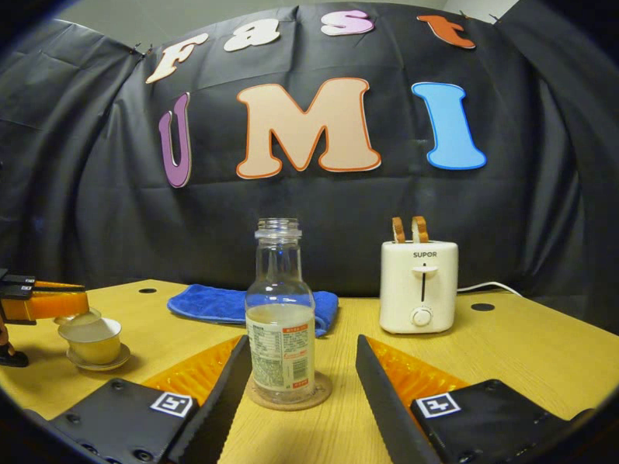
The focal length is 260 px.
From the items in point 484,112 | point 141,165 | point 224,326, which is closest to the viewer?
point 224,326

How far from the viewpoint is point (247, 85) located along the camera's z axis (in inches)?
21.76

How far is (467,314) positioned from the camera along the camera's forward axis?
1.114 feet

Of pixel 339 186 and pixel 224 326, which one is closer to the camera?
pixel 224 326

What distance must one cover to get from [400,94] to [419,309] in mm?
511

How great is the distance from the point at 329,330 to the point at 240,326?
5.52 inches

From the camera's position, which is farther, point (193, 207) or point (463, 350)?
point (193, 207)

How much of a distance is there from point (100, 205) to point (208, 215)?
0.426 m

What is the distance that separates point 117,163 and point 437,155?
93.0 centimetres

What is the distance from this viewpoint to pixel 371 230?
0.505 metres

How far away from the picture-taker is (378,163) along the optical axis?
48.7 centimetres

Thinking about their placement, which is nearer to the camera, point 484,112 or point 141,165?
point 484,112

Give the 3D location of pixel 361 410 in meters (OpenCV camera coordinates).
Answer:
(0.044, 0.171, 0.153)

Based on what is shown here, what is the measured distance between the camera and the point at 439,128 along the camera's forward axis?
0.443m

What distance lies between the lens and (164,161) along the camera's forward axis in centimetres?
64.1

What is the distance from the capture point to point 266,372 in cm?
15.9

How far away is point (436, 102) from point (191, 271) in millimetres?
806

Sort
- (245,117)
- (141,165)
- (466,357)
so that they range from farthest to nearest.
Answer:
(141,165) > (245,117) > (466,357)

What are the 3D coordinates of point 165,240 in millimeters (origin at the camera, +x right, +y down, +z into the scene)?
(-435, 27, 661)

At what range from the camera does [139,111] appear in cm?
62.4

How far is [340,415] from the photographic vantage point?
150 mm

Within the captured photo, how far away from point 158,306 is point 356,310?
398 millimetres

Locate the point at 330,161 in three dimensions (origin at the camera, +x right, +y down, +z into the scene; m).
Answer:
(0.045, -0.173, 0.511)
